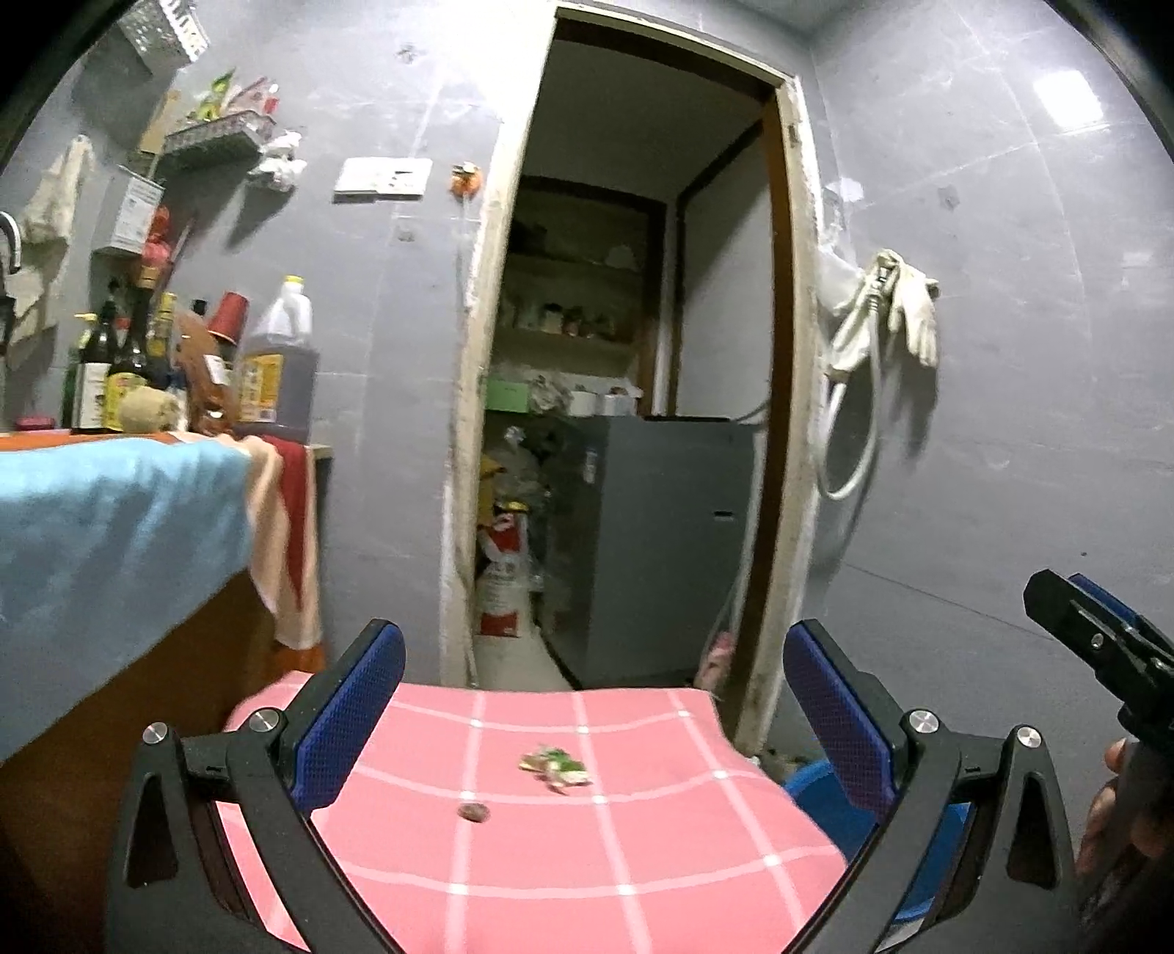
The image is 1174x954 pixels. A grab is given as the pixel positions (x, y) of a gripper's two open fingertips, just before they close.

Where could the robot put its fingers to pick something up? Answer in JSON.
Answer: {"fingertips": [[524, 789], [578, 751]]}

